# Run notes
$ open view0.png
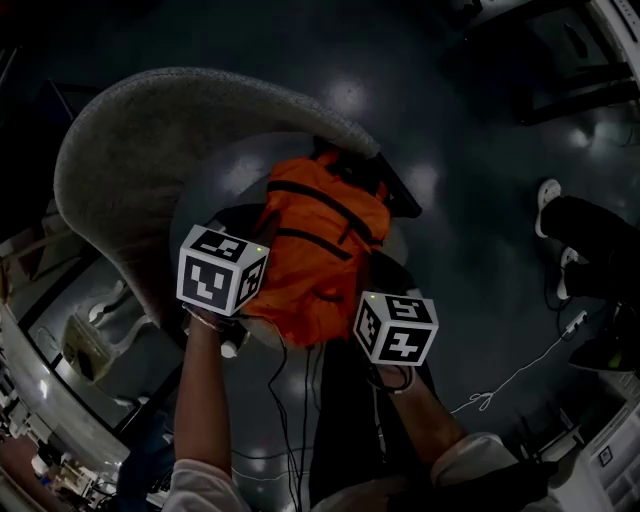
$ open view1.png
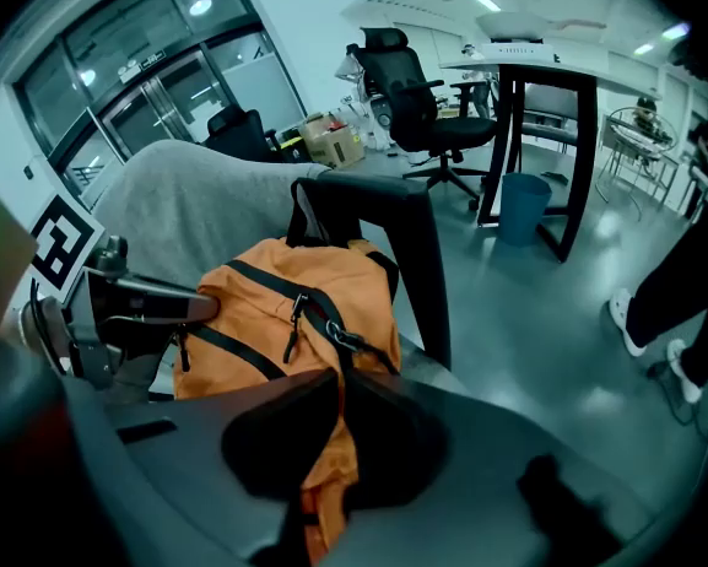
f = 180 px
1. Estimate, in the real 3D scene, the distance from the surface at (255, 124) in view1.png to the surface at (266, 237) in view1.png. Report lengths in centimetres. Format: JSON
{"estimate_cm": 164.2}
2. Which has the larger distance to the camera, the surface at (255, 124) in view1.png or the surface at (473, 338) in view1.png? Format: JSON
{"estimate": "surface at (255, 124) in view1.png"}
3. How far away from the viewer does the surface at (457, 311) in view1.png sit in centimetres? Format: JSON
{"estimate_cm": 67.2}
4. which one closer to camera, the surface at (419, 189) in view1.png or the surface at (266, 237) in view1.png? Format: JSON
{"estimate": "surface at (419, 189) in view1.png"}
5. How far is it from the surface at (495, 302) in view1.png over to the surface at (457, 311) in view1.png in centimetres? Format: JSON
{"estimate_cm": 15.8}
